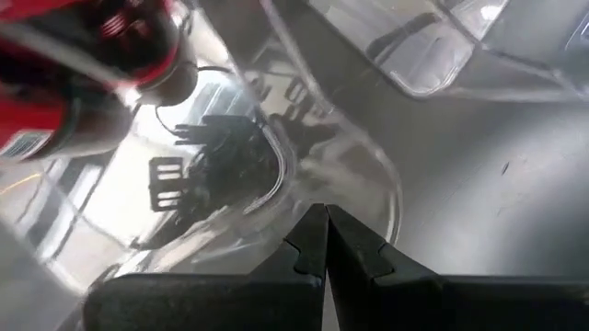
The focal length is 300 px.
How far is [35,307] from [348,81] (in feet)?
0.750

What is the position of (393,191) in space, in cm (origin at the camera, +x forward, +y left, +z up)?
(21.7, -7.0, -1.7)

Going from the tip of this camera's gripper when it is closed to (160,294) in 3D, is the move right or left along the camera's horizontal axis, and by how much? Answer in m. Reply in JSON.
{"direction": "left", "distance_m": 0.026}

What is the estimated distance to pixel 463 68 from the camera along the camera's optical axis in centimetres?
22.0

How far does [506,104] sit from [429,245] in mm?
128

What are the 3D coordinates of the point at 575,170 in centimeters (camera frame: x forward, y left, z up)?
(26.5, -25.0, -0.2)

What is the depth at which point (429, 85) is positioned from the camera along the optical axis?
0.703ft

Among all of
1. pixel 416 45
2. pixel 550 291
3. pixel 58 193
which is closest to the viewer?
pixel 550 291

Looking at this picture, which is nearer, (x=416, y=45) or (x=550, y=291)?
(x=550, y=291)

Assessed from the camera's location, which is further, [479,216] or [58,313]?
[479,216]

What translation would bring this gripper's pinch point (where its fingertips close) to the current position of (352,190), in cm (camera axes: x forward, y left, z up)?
(9.9, -2.9, 0.4)

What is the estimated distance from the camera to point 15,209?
0.515 ft

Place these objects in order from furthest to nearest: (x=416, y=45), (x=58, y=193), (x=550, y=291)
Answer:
(x=416, y=45) → (x=58, y=193) → (x=550, y=291)

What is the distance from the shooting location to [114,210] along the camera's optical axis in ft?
0.558

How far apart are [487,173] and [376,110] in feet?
0.369

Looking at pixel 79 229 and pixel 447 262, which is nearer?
pixel 79 229

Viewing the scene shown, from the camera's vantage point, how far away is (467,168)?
0.233m

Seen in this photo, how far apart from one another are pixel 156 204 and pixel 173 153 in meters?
0.032

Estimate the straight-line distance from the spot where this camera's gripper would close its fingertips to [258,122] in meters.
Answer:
0.096

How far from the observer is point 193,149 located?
0.178 meters

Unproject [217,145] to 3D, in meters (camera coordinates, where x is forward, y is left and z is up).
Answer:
(0.181, 0.048, 0.014)

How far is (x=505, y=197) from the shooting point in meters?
0.247

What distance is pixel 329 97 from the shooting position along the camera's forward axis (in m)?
0.196

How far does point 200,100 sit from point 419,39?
15.5 cm

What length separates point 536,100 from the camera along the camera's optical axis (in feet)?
0.796

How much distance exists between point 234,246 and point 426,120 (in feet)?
0.531

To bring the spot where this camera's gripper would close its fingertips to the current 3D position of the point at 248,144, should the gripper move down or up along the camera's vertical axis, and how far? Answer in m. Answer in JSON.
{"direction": "up", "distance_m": 0.034}
